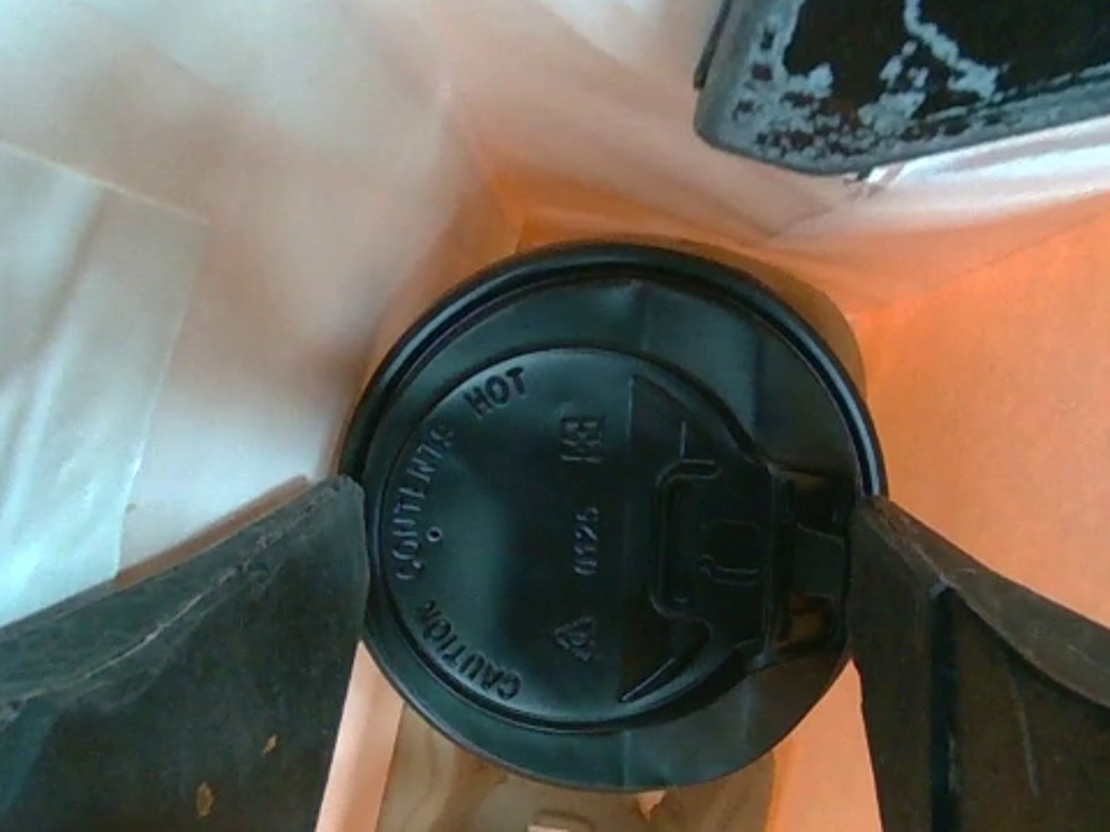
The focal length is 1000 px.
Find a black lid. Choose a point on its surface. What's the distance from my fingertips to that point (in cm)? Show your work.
Where the fingertips would meet: at (604, 505), depth ≈ 14.9 cm
Black lid: at (609, 454), depth ≈ 14.6 cm
Forward = object depth - fingertip depth = 14.6 - 14.9 = -0.3 cm
Right of the fingertips ≈ 0.1 cm
Down from the fingertips ≈ -0.8 cm
Distance = √(forward² + right² + down²) = √((-0.3)² + 0.1² + (-0.8)²) = 0.9 cm
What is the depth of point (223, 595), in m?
0.10
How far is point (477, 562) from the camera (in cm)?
14.6
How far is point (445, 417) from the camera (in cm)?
14.5
